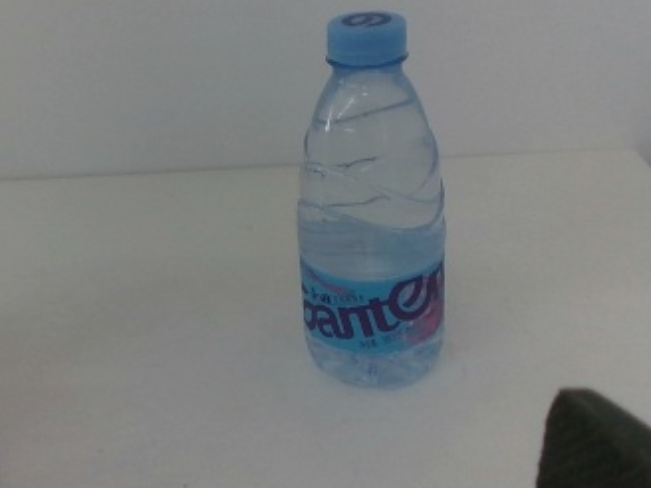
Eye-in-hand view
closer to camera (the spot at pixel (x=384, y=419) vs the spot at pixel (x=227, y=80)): spot at pixel (x=384, y=419)
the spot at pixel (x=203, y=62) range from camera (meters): 0.596
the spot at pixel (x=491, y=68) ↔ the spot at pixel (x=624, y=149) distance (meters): 0.110
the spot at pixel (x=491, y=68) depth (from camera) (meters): 0.609
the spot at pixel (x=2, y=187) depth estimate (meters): 0.621
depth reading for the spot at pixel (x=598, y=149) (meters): 0.642
